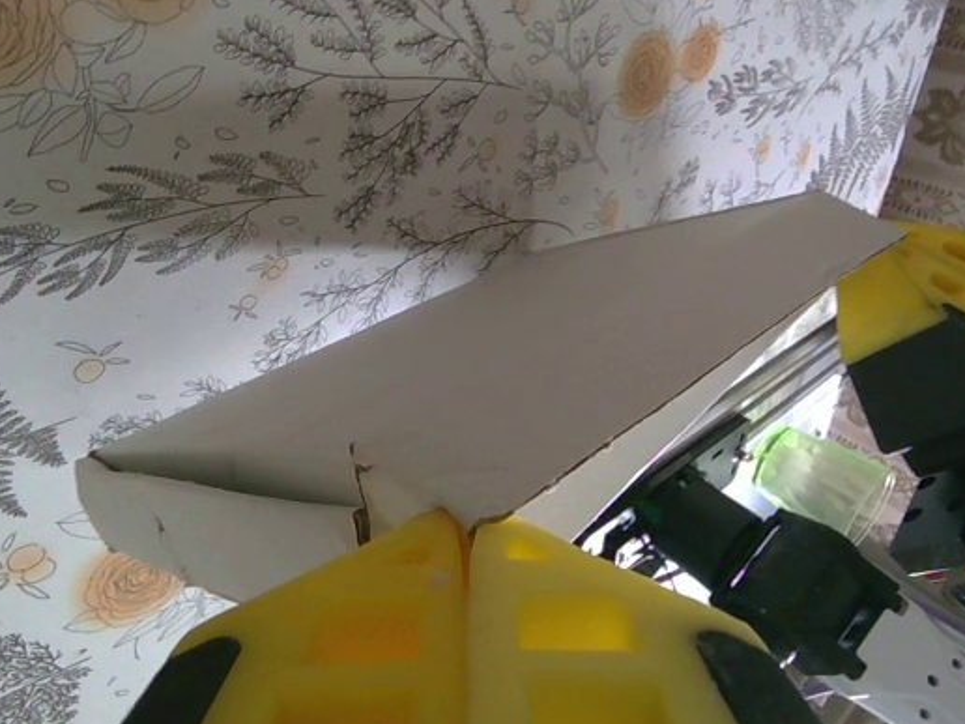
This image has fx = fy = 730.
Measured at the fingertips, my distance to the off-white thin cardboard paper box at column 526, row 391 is 5.0 centimeters.
